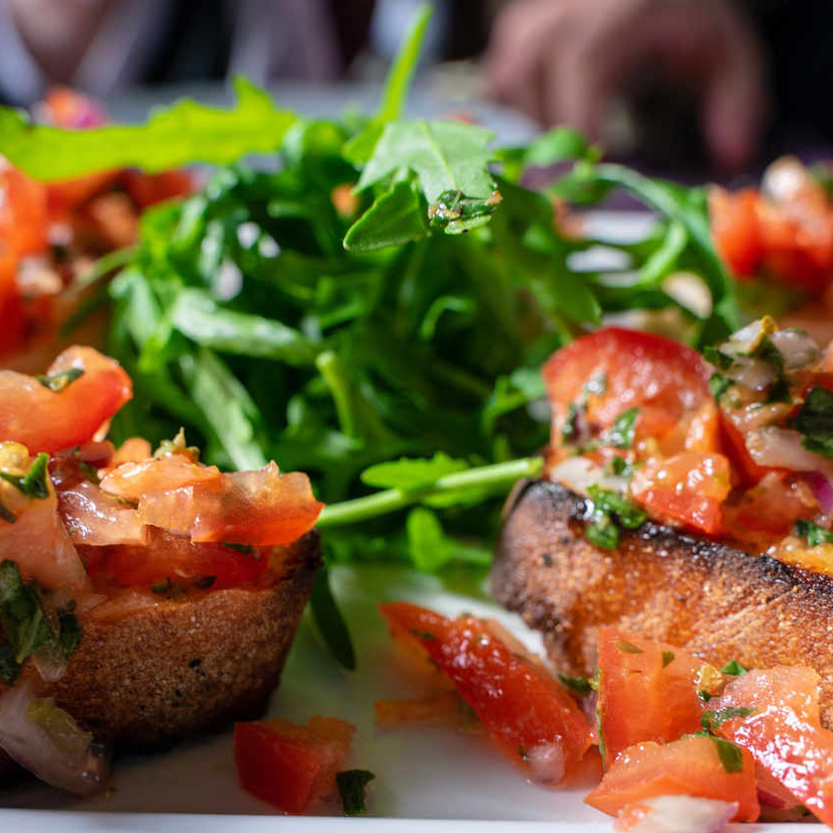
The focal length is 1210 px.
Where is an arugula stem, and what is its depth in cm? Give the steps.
Location: (418, 494)
Endpoints: (317, 518), (543, 462)
Size in the image = √((543 − 317)² + (518 − 462)²) = 233 px
True size ≈ 3.5 cm
Distance = focal length × true size ÷ size in the image = 1210 × 3.5 ÷ 233 = 18.2 cm
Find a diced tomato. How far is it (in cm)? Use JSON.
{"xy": [24, 410], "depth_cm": 14.4}
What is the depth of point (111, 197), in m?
0.269
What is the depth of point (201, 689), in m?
0.149
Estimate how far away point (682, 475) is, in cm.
15.5
